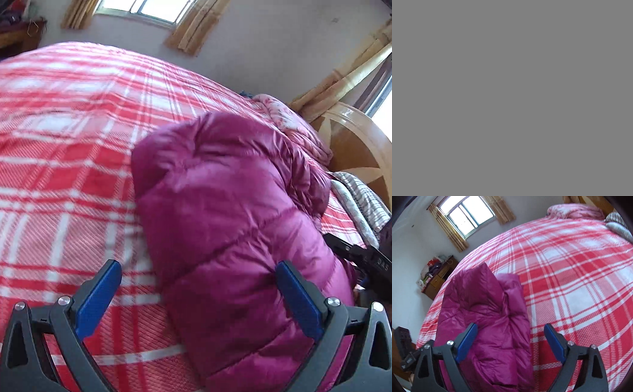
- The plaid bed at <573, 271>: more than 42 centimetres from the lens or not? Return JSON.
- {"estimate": false}
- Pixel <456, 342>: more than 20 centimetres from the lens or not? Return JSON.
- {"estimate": false}
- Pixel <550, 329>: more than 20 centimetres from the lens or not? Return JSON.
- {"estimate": false}
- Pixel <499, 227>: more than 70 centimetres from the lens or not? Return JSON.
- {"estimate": true}
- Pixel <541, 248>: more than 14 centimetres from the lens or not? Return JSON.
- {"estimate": true}
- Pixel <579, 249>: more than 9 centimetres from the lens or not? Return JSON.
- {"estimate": true}
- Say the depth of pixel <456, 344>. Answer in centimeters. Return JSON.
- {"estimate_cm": 6.7}
